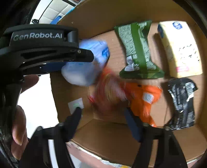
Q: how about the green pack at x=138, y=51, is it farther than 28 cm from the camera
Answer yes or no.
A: No.
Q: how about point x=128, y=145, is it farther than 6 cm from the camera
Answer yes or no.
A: Yes.
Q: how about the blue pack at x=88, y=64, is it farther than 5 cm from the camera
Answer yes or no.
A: Yes.
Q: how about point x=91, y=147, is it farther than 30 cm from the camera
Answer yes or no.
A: No.
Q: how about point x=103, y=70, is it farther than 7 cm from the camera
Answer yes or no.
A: Yes.
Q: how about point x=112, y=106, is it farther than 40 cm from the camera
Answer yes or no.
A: No.
